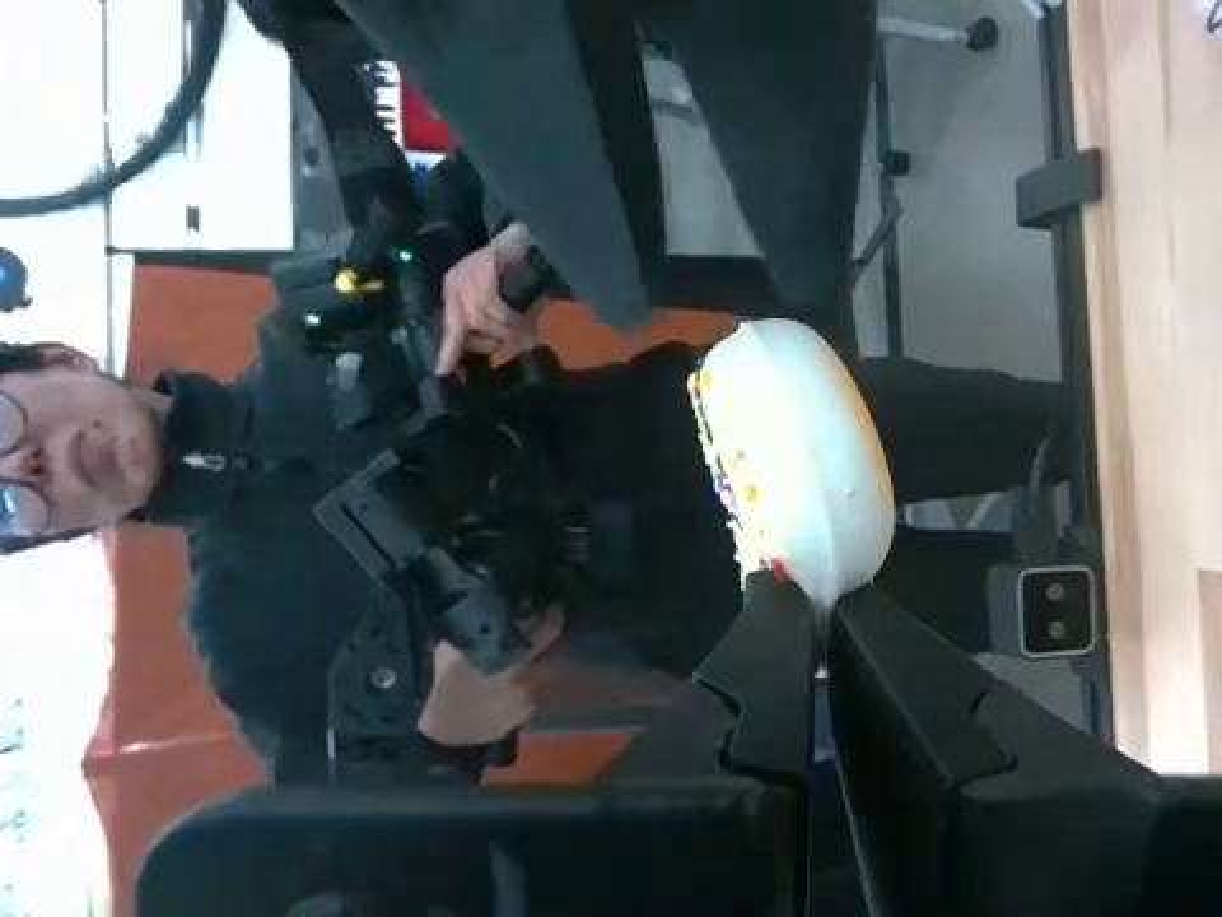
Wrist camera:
What's the range from the camera to the cream-white sprinkled donut at 787,429? Round it. Don't use digits. Four inches.
